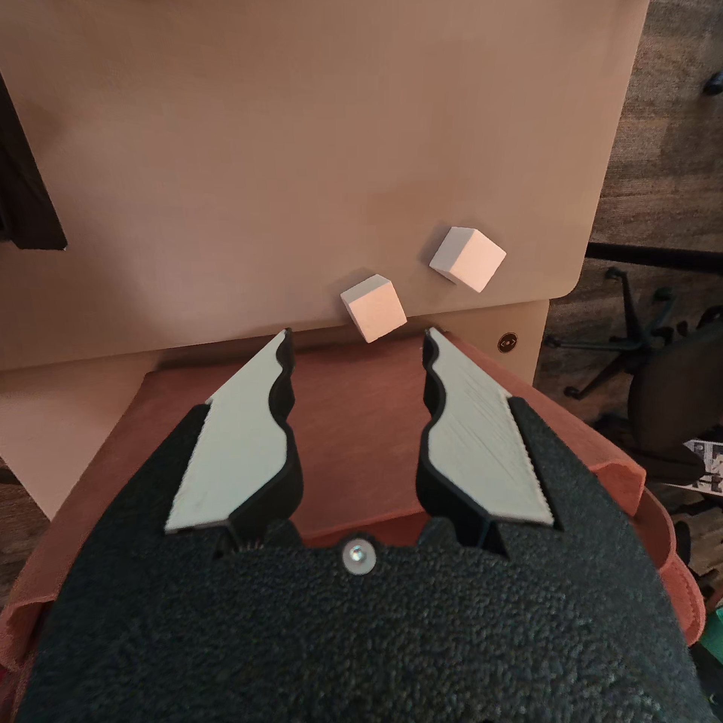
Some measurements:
Is the point at (x=163, y=162) more in the foreground than the point at (x=219, y=510)?
1. No
2. Yes
1
What's the distance from my viewpoint to the point at (x=552, y=279)?
1. 88.7 centimetres
2. 40.5 centimetres
2
How far from the point at (x=408, y=199) is the point at (x=359, y=466)?
1. 45.1 centimetres
2. 27.4 centimetres
3. 74.3 centimetres
2
